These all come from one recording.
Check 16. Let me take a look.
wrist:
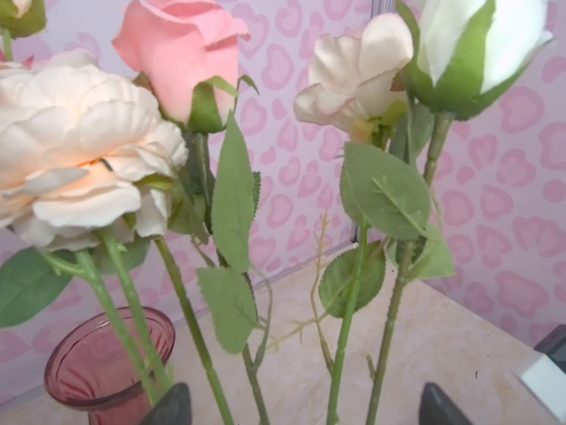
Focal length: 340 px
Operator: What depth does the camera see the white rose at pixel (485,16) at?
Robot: Looks like 11.4 cm.
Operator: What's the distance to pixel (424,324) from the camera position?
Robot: Pixel (424,324) sits about 61.1 cm away.
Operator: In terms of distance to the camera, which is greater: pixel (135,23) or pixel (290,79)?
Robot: Pixel (290,79) is deeper.
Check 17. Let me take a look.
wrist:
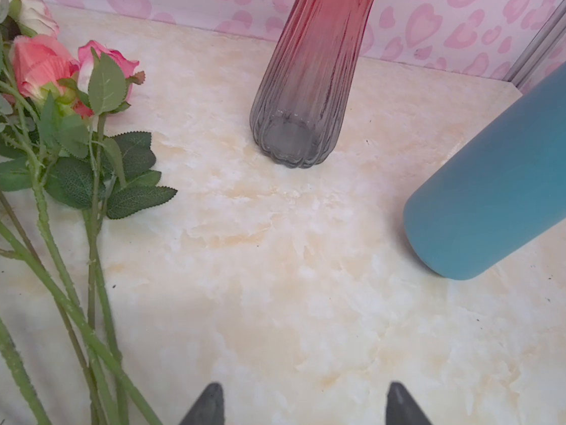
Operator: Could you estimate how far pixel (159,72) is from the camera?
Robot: About 42.4 cm.
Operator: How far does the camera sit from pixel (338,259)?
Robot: Estimated at 32.6 cm.
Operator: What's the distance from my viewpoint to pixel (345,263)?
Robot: About 32.5 cm.
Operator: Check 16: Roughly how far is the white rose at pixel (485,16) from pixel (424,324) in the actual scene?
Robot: Around 59.2 cm.
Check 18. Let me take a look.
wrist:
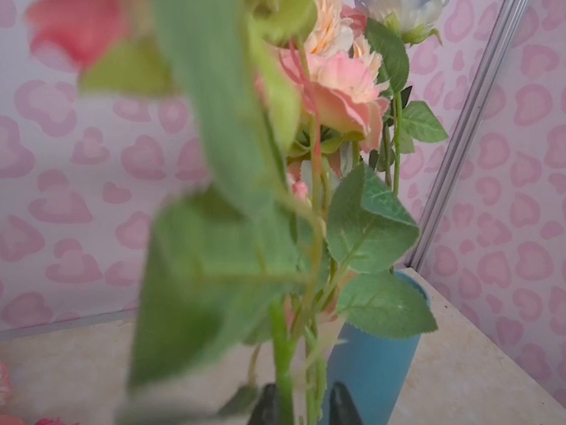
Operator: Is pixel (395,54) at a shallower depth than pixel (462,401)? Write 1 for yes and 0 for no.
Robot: 1
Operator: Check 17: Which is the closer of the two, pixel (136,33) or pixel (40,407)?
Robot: pixel (40,407)
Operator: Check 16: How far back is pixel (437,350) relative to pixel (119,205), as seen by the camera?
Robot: 43.6 cm more distance.
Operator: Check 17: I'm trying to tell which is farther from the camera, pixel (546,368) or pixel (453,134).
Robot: Pixel (453,134) is further away.
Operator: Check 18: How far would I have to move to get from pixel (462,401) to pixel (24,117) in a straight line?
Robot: Best guess: 70.9 cm.
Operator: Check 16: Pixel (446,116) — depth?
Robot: That's 14.3 cm.
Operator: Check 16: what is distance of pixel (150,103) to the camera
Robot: The camera is 14.1 cm from pixel (150,103).
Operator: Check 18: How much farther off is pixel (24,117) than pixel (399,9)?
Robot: Estimated 15.7 cm.
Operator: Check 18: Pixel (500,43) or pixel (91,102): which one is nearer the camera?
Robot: The nearer one is pixel (91,102).
